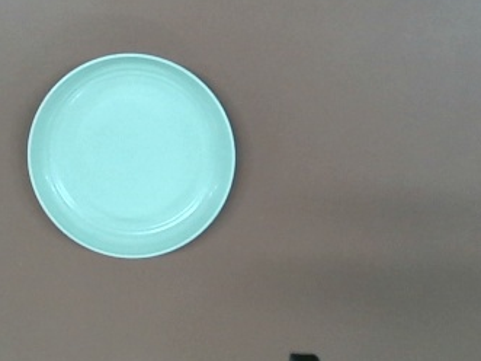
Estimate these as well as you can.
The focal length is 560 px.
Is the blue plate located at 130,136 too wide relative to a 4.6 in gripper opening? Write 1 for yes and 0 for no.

1

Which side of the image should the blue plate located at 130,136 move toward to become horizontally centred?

right

